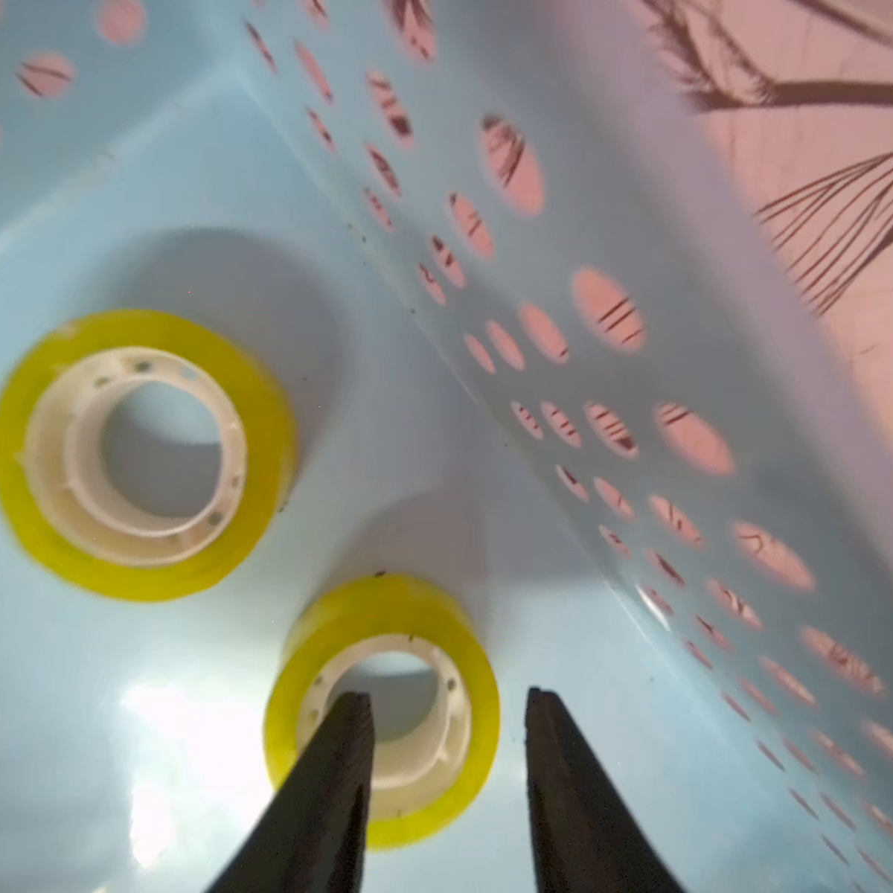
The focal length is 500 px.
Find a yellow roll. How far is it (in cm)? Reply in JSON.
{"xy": [111, 351], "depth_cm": 8.6}
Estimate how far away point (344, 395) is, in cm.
11.1
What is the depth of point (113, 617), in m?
0.11
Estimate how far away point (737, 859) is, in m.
0.14
